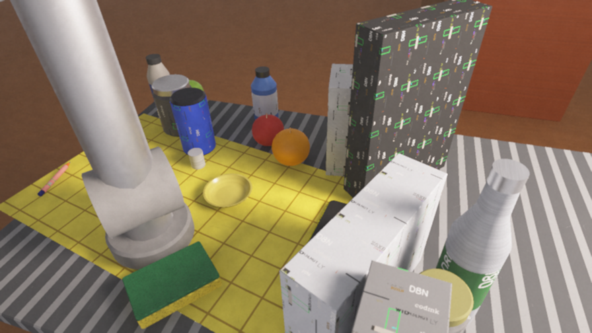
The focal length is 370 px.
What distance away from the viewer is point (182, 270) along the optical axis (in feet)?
1.630

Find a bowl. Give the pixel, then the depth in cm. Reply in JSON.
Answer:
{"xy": [227, 190], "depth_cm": 64.9}

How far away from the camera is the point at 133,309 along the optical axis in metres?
0.455

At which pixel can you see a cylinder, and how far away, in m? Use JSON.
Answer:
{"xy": [196, 158], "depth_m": 0.687}

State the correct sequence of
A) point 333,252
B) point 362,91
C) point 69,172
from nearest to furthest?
1. point 333,252
2. point 362,91
3. point 69,172

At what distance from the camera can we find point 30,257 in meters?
0.553

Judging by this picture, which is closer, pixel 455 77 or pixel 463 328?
pixel 463 328

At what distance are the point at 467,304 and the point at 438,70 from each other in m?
0.322

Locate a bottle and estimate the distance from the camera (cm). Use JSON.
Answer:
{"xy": [264, 93], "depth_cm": 77.4}

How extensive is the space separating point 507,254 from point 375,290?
0.170 metres

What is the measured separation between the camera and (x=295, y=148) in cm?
66.0

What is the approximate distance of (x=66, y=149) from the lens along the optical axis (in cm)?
204.4

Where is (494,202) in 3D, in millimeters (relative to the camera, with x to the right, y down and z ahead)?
(183, 33, 340)

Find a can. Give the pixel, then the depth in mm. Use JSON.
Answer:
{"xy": [193, 119], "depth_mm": 676}

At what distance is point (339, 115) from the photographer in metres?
0.595

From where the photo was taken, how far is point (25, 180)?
6.075 feet

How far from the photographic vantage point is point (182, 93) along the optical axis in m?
0.683

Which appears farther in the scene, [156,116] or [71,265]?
[156,116]

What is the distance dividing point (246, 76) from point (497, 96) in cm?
164.2

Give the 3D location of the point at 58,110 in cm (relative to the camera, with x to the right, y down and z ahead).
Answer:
(-153.9, -36.6, 238.5)
